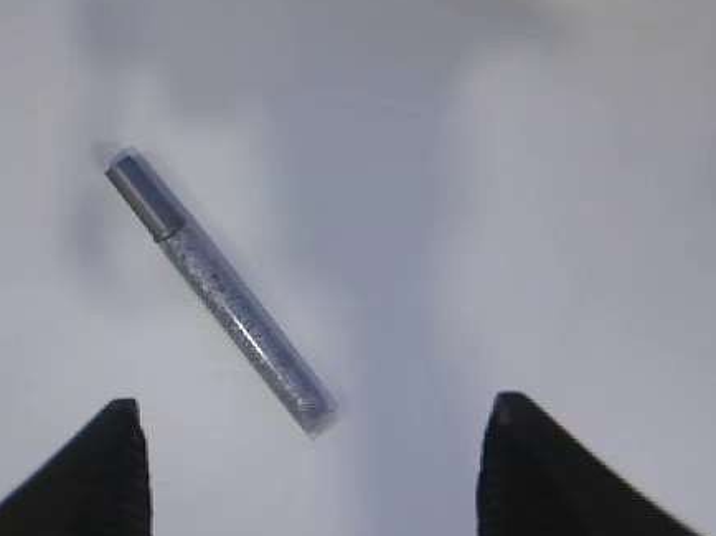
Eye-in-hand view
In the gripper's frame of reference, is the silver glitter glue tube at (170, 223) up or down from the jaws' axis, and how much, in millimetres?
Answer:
41 mm down
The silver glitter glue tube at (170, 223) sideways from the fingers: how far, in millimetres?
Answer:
48 mm to the left
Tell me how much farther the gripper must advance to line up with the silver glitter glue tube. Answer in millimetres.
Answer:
176 mm
